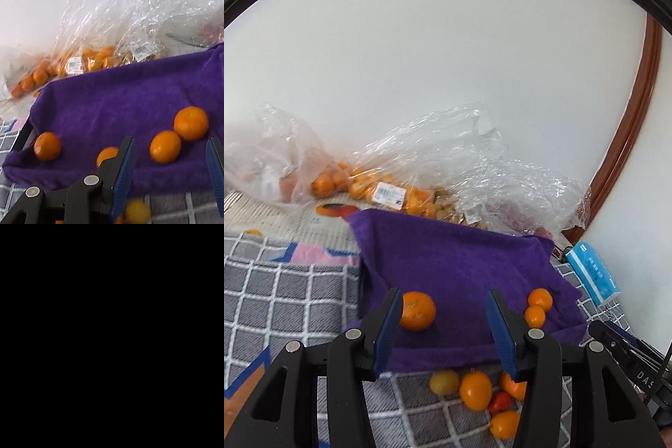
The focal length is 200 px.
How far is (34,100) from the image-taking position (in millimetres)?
442

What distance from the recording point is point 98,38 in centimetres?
41.4

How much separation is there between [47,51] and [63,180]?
0.43 metres

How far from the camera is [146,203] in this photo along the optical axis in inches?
7.43

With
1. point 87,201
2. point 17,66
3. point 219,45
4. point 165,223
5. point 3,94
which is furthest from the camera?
point 3,94

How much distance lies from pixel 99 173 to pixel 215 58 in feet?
0.87

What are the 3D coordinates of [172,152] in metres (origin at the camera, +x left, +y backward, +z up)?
(-0.060, -0.195, -0.042)

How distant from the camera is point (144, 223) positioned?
167 mm

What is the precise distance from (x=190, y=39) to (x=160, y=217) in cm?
29.1

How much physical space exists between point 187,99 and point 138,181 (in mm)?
138

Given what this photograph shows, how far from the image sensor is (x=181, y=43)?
332 mm

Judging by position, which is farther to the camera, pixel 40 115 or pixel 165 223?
pixel 40 115

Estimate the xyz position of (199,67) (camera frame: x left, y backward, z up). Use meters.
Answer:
(-0.136, -0.291, 0.071)

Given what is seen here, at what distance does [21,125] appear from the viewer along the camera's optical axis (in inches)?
15.04

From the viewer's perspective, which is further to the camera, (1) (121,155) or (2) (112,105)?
(2) (112,105)

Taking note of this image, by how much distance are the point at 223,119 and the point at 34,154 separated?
10.50 inches

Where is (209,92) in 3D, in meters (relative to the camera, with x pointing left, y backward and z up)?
(-0.136, -0.257, 0.026)

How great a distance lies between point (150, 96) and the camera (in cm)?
29.9

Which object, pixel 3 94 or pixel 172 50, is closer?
pixel 172 50

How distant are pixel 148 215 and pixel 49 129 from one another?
0.725ft

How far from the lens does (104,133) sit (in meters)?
0.28

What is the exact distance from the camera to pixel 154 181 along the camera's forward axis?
0.18m

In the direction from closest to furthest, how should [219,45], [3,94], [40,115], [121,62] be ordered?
[219,45], [40,115], [121,62], [3,94]
